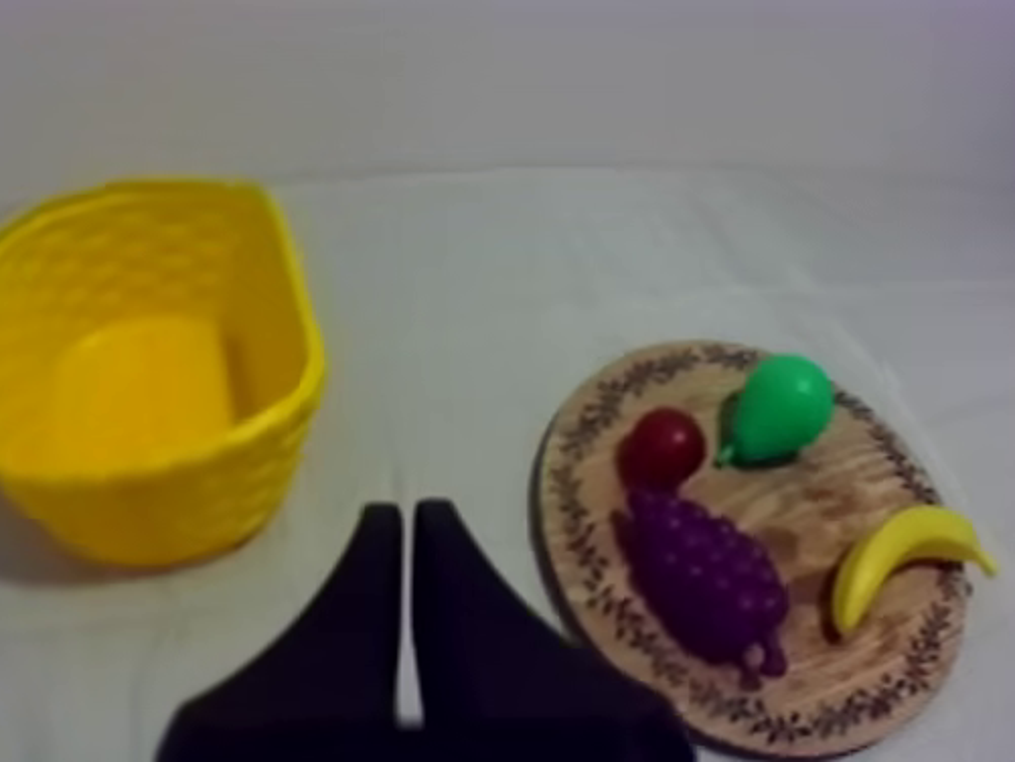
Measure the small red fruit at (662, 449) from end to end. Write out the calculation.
Actual size ~ 6.0 cm
Endpoints: (627, 485), (693, 419)
Size in pixels = sqrt((693 - 627)**2 + (485 - 419)**2) = 93 px
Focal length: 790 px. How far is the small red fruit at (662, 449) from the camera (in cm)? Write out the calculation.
Depth = focal length * actual size / size in pixels = 790 * 6.0 / 93 = 51.0 cm
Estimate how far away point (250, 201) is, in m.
0.488
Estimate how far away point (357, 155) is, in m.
0.706
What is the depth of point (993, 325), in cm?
67.1
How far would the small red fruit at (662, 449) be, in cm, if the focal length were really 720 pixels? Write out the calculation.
Depth = focal length * actual size / size in pixels = 720 * 6.0 / 93 = 46.5 cm
